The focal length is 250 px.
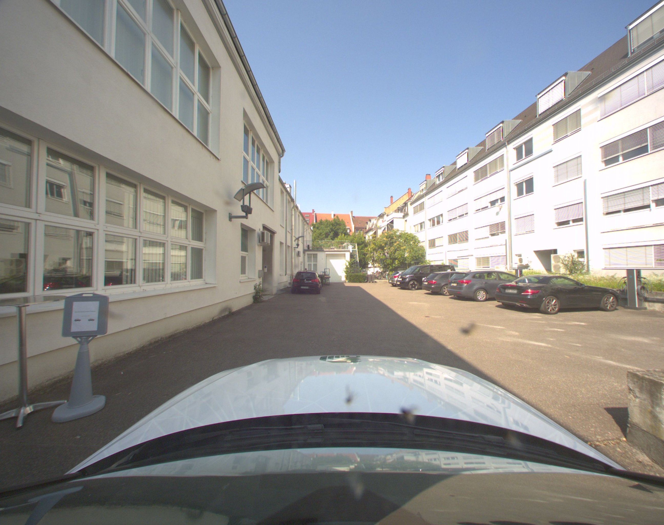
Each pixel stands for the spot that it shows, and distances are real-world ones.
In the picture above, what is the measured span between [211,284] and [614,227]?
70.1 feet

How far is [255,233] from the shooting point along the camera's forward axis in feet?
35.5

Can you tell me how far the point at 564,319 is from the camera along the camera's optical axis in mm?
7306

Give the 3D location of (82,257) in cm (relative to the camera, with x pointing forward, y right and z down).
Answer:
(767, -783, -10)

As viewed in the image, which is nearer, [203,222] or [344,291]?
[203,222]

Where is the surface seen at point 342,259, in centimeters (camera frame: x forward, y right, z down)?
(3161, 73, -17)

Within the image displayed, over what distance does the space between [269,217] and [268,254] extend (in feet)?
7.03

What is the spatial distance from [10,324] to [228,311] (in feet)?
18.1

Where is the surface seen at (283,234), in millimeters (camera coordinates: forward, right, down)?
(19181, -4112, -2031)

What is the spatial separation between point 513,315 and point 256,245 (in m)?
9.96

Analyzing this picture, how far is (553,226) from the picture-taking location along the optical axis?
18007 mm

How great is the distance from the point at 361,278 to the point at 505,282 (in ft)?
64.0

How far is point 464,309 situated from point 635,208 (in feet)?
57.5

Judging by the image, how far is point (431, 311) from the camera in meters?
9.05

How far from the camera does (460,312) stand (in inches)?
347

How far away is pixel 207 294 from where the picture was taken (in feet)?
22.0

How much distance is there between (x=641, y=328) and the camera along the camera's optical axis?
6.17 m

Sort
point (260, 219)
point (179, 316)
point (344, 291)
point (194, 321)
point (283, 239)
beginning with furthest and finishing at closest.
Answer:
point (283, 239) > point (344, 291) > point (260, 219) > point (194, 321) > point (179, 316)

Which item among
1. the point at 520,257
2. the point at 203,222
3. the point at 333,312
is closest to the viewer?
the point at 203,222

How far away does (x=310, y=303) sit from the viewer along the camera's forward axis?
10.9 metres

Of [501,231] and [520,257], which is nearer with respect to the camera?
[520,257]

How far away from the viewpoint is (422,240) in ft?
128

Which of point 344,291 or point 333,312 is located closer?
point 333,312
